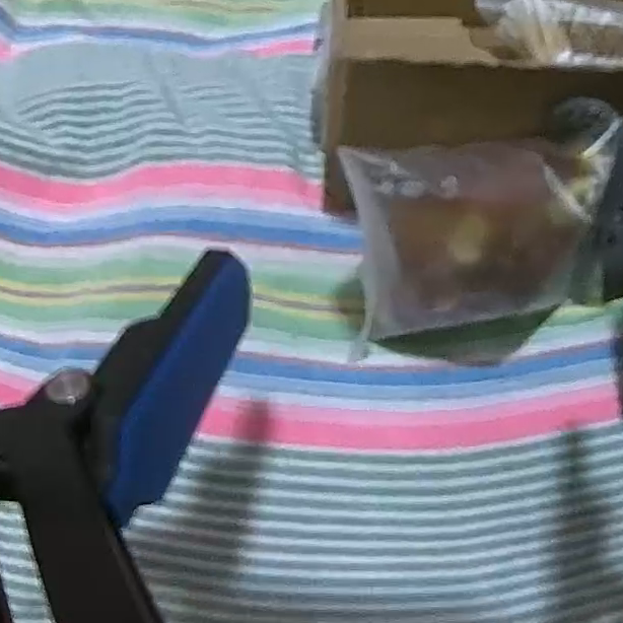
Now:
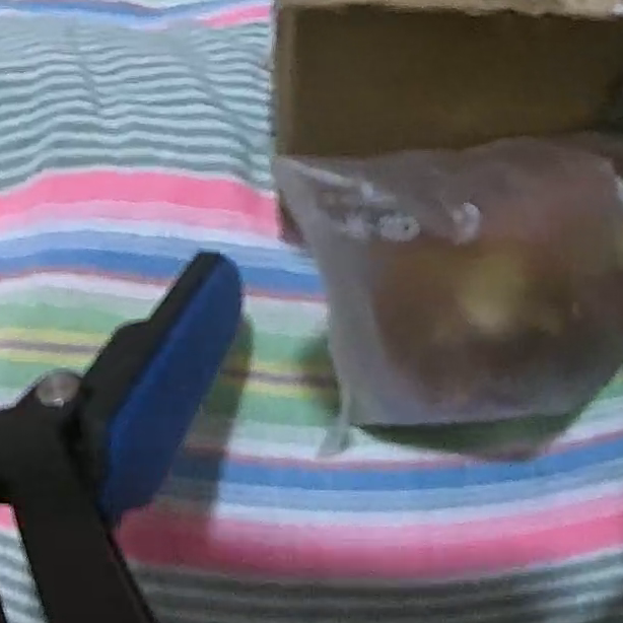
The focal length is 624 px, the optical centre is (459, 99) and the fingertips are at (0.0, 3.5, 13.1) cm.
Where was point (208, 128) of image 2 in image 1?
[267, 134]
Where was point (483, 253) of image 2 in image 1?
[463, 211]
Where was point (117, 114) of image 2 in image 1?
[196, 122]
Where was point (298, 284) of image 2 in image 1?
[336, 242]
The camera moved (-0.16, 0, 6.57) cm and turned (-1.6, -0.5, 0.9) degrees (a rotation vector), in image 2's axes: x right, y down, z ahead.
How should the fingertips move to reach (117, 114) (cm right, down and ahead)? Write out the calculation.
In image 1: (196, 122)
Lens distortion: too large to triangulate
Estimated depth: about 15.6 cm
Right of the camera: about -9.6 cm
Down from the camera: about 0.4 cm
Offset = (right, down, depth) - fingertips = (-9.6, 0.4, 15.6) - (0.0, 3.5, 13.1) = (-9.6, -3.1, 2.5) cm
Between the fingers? no
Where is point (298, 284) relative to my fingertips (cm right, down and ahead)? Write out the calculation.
In image 1: (336, 242)
Lens distortion: noticeable, but triangulation still works here
With the camera's turn undone = (336, 242) rotated by (1.6, 0.5, -0.9) degrees = (344, 225)
Shift in y = 225 - 284 = -59 px
Pixels from centre = 225 - 99 = 126 px
Depth = (focal length * move down - pixels from centre * move ahead) / shift = (624 * 0 - 126 * 6.57) / (-59) = (0 - 827.82) / (-59) = -827.82 / (-59) = 14.0 cm
Right of the camera: about -3.8 cm
Down from the camera: about 4.4 cm
Offset = (right, down, depth) - fingertips = (-3.8, 4.4, 14.0) - (0.0, 3.5, 13.1) = (-3.8, 0.9, 0.9) cm
Between the fingers? maybe
